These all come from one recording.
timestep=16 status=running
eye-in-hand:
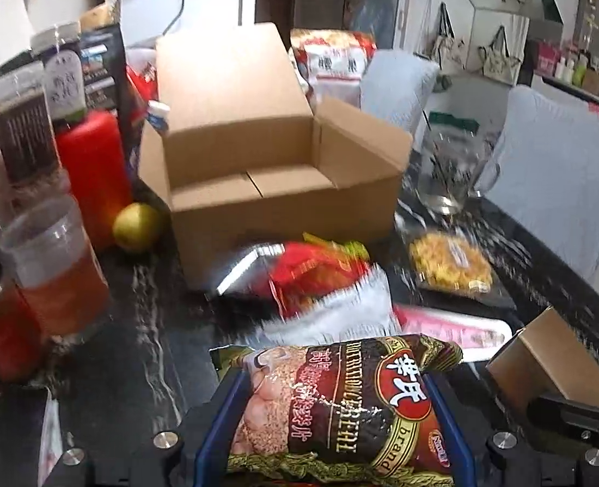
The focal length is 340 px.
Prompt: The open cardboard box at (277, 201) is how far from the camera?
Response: 28.6 cm or so.

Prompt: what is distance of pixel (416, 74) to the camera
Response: About 73.1 cm.

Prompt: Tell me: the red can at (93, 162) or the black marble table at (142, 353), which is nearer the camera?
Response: The black marble table is nearer the lens.

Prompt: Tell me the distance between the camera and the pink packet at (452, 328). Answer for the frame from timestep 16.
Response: I'd say 22.3 cm.

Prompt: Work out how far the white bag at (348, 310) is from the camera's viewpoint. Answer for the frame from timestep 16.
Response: Around 20.4 cm.

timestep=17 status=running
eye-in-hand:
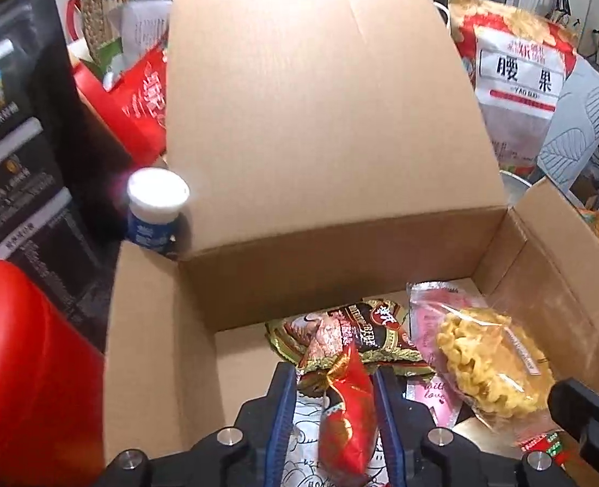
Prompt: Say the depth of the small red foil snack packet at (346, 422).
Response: Approximately 12.0 cm.

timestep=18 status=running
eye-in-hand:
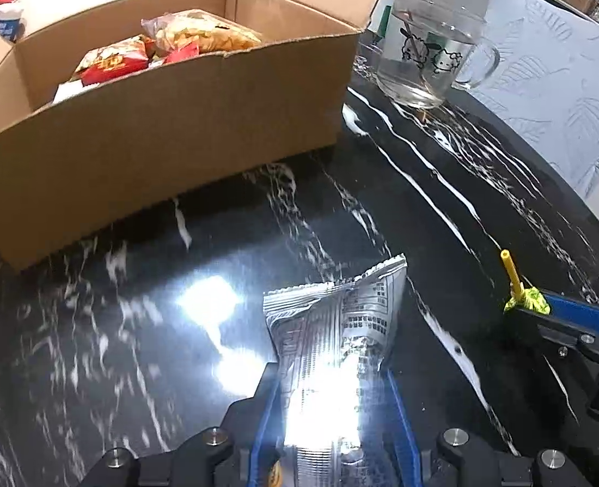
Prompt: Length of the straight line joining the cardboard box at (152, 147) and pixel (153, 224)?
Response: 4.6 cm or so.

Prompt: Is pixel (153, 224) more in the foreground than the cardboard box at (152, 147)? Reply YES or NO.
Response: NO

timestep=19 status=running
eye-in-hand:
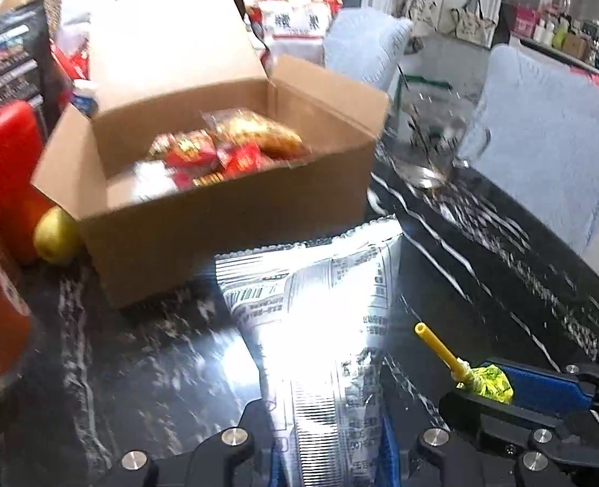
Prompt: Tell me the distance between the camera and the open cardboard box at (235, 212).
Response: Estimated at 22.8 cm.

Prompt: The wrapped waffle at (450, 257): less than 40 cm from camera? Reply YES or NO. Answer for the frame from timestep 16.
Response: YES

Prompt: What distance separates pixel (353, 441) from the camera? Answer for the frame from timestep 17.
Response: Maybe 11.2 cm.

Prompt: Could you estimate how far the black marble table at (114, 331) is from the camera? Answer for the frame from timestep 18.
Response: Around 13.8 cm.

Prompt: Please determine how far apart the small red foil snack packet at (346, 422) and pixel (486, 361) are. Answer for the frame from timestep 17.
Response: That's roughly 9.0 cm.

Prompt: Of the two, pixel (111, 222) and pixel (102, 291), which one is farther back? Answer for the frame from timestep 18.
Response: Pixel (111, 222) is further away.

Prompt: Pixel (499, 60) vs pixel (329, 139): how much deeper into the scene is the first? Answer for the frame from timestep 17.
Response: 5.1 cm.

